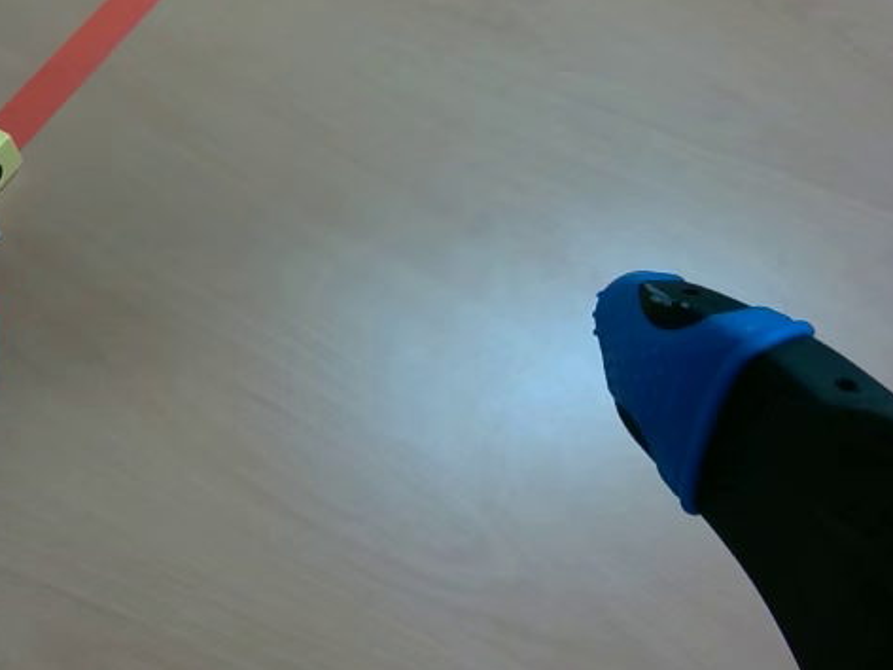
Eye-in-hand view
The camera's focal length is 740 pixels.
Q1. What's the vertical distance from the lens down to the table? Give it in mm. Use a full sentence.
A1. The camera is 282 millimeters above the table.

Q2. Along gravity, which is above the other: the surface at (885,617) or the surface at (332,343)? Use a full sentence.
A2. Of the surface at (885,617) and the surface at (332,343), the surface at (885,617) is higher.

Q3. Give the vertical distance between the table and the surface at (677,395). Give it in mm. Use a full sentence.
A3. Relative to the table, the height of the surface at (677,395) is 197 millimeters.

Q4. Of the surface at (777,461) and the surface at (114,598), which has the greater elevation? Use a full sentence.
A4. Of the surface at (777,461) and the surface at (114,598), the surface at (777,461) is higher.

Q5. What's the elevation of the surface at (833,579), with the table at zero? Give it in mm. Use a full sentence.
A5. The surface at (833,579) is 211 millimeters above the table.

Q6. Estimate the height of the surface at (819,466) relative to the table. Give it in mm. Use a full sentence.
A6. Measured up from the table, the surface at (819,466) is at 214 millimeters.

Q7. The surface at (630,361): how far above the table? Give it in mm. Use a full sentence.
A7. Relative to the table, the height of the surface at (630,361) is 190 millimeters.

